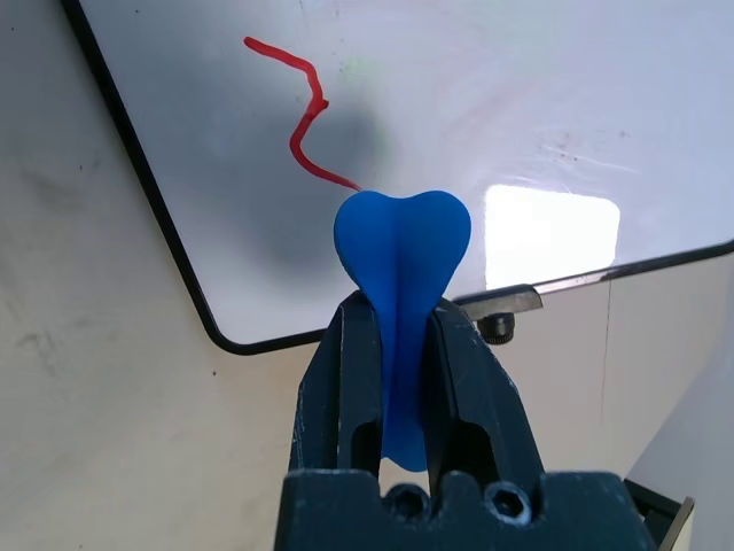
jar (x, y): no jar in view
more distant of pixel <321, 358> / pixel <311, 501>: pixel <321, 358>
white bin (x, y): white bin not found
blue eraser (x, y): <401, 246>
